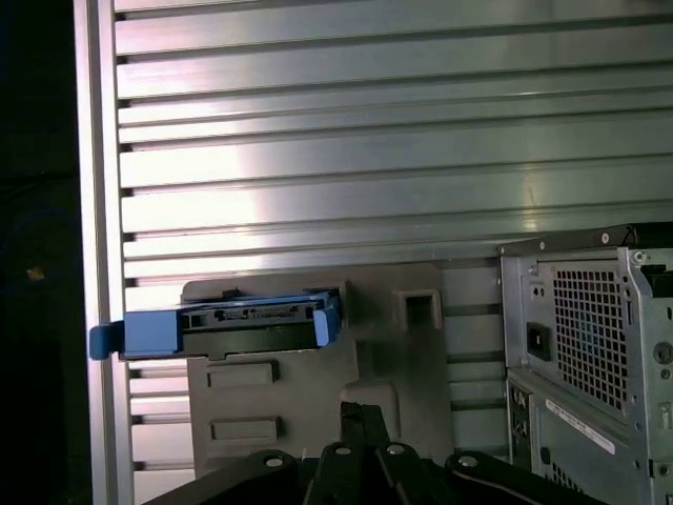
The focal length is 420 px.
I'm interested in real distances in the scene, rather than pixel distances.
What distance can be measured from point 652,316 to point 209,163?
0.329 m

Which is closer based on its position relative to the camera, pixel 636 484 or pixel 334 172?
pixel 636 484

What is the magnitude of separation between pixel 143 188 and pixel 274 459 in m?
0.326

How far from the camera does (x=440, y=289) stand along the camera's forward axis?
34.8cm

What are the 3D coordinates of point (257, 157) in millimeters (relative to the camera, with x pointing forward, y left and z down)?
(363, 70, -88)

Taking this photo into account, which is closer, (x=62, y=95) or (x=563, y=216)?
(x=563, y=216)

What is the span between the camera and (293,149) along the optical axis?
36.2 centimetres

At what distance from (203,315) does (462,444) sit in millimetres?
258

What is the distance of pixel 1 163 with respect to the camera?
4.029ft

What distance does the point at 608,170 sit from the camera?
351 mm

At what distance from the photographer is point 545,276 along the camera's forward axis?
296 millimetres

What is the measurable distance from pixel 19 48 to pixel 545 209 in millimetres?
1555

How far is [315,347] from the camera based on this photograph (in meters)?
0.199

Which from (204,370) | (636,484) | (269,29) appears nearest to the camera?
(636,484)

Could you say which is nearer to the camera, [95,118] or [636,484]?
[636,484]

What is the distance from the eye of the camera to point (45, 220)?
1216 mm

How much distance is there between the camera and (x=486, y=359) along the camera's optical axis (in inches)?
13.81

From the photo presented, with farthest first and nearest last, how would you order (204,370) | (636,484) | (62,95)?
(62,95) → (204,370) → (636,484)

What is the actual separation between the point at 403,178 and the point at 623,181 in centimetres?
18.7

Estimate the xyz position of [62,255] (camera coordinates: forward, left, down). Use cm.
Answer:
(121.1, 80.7, -0.7)

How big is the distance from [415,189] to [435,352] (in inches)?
5.47

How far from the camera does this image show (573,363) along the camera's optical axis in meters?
0.262

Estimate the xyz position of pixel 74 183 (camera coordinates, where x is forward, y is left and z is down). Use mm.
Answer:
(1218, 777, -219)
